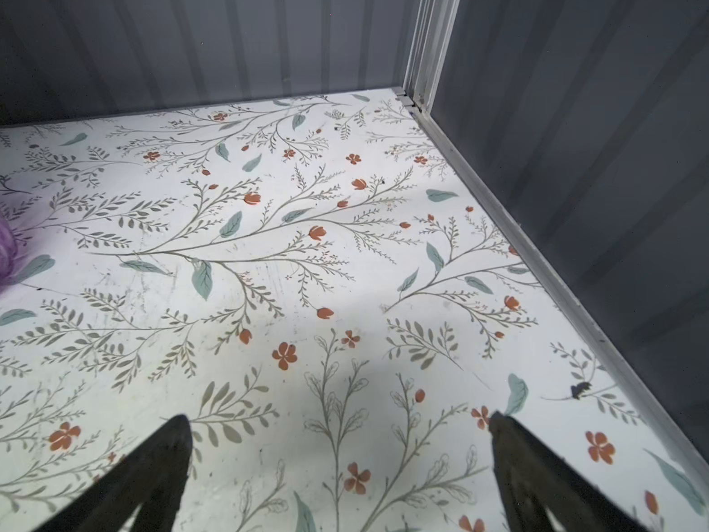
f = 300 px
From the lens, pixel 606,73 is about 241 millimeters away.
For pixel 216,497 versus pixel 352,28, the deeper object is pixel 352,28.
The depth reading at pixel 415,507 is 165 millimeters.
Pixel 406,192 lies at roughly 306 millimeters from the camera.
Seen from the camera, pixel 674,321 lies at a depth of 231 millimeters.
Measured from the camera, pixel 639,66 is 221 millimeters away.
